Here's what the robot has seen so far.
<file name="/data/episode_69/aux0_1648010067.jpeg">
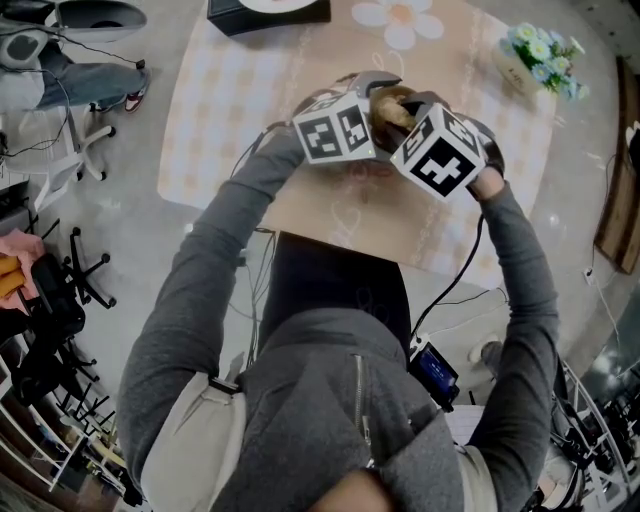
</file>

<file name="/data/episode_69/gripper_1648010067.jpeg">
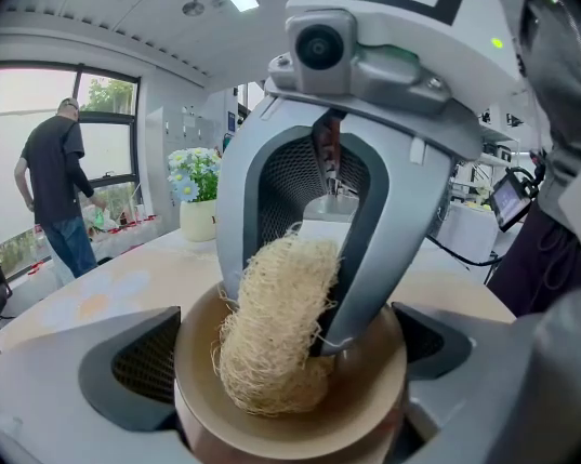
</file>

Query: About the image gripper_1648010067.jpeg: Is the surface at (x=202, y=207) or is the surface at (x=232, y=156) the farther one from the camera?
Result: surface at (x=202, y=207)
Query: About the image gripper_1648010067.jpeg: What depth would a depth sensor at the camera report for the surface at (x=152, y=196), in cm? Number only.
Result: 175.7
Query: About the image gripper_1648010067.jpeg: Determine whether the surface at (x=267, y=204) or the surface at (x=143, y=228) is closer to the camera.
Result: surface at (x=267, y=204)
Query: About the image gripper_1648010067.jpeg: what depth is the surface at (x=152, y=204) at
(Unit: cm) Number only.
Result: 180.4
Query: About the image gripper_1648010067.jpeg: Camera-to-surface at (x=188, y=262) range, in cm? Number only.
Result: 22.3
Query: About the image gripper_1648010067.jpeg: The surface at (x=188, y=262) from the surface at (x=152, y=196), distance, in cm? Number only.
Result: 233.5
